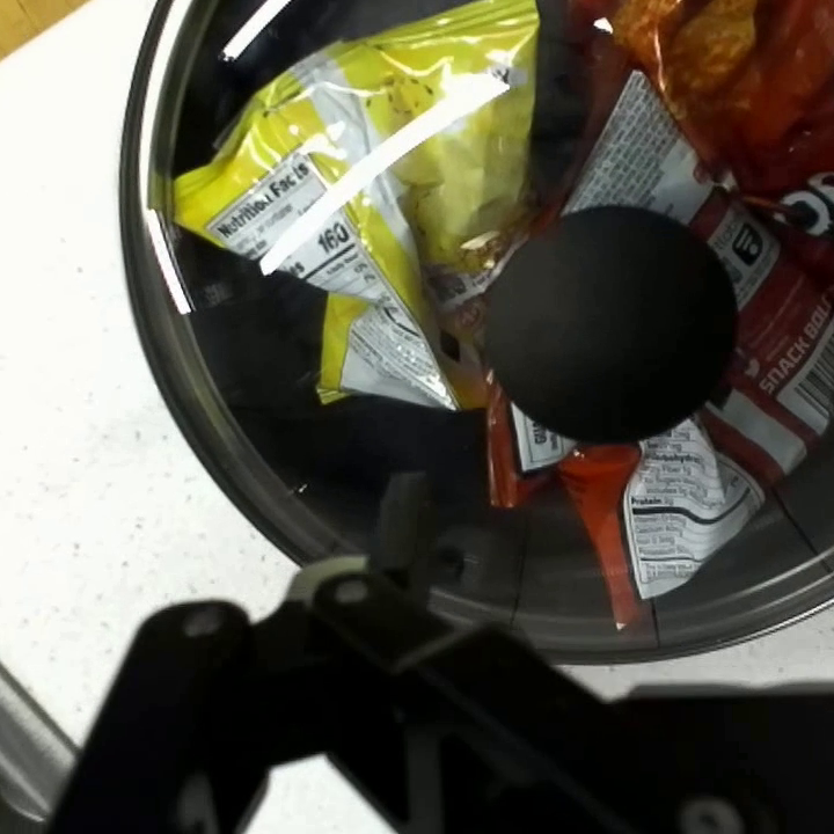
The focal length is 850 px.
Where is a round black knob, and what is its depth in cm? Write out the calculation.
Pixel: (612, 308)
Edge pixels: (487, 325), (736, 325)
Apparent span = 736 − 487 = 249 px
Real span ≈ 5.7 cm
Distance = focal length × real span ÷ apparent span = 850 × 5.7 ÷ 249 = 19.5 cm
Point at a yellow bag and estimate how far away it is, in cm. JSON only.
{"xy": [359, 189], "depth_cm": 22.3}
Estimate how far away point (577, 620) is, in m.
0.295
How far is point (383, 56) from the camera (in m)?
0.216
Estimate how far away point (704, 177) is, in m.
0.236
